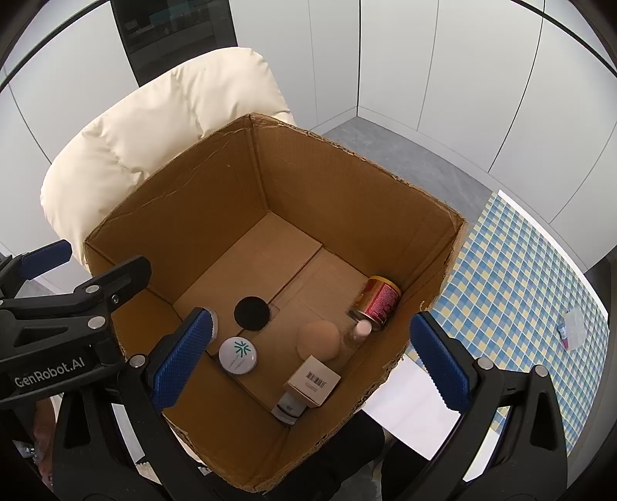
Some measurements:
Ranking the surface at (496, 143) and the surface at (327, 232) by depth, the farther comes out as the surface at (496, 143).
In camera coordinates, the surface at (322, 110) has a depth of 1.148 meters.
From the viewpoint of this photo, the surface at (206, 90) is 0.336 meters away.
